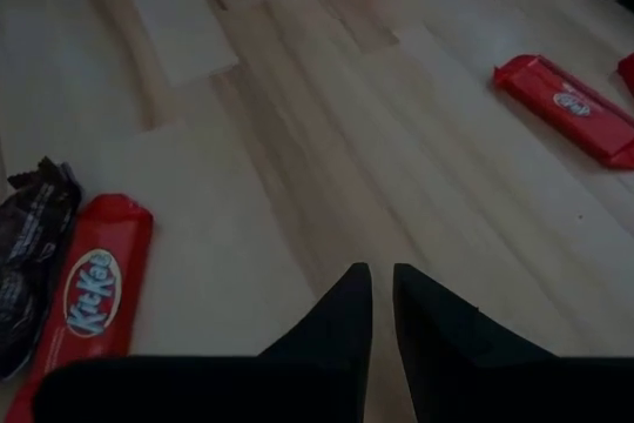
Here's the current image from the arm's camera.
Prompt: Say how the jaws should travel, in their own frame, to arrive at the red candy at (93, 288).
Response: In the tool frame, the offset from the fingertips to the red candy at (93, 288) is 11.6 cm to the left, 2.7 cm down and 3.9 cm forward.

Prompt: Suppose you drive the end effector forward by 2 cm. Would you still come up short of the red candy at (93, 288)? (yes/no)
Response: Yes.

